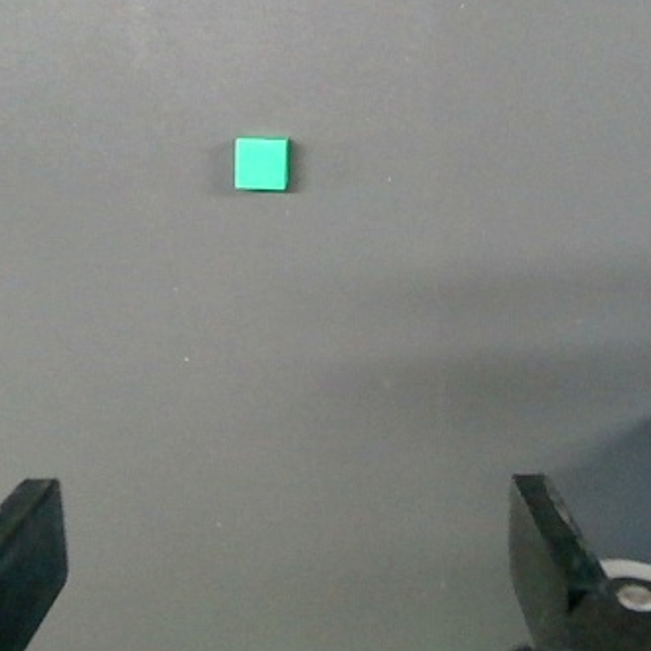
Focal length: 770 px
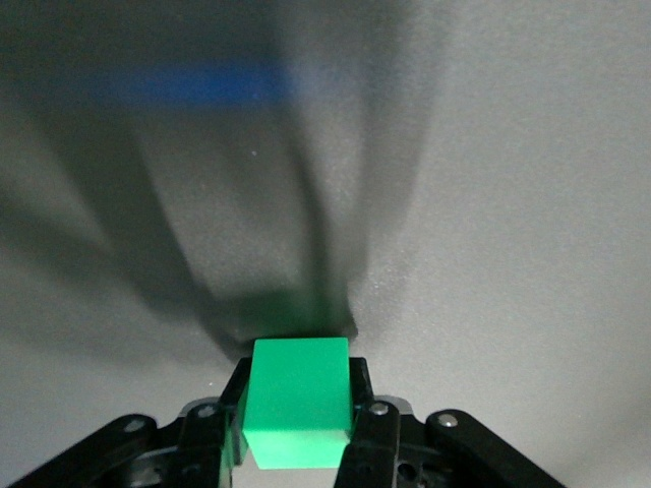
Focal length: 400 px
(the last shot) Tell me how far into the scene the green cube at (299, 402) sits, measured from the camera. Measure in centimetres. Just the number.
13.1

